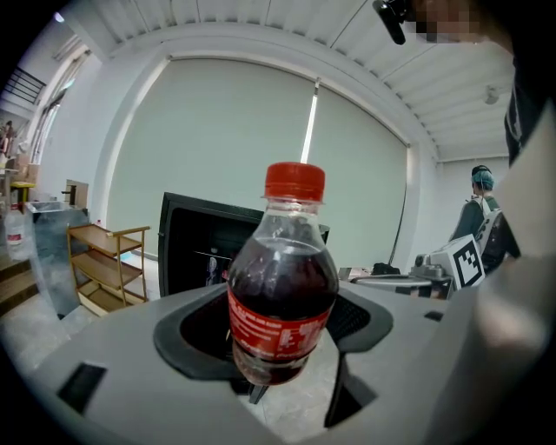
> How far off is the surface at x=251, y=162 from the cola bottle at pixel x=282, y=288? (Unit: inches)
About 44.3 in.
> Which one is deeper in the image, the cola bottle at pixel x=282, y=288 or the surface at x=237, y=167?
The surface at x=237, y=167.
> Give me the range from the camera to the surface at x=251, y=162. (Unit: inches)
About 40.9 in.
> I want to know how far the surface at x=269, y=255 is from the camera. (Unit: inches)
About 3.4 in.
> Can you tell how far the surface at x=172, y=209 is from the camera? (Unit: inches)
About 11.4 in.
> Tell me the distance from the viewpoint to the surface at x=348, y=260. (Unit: inches)
About 55.1 in.
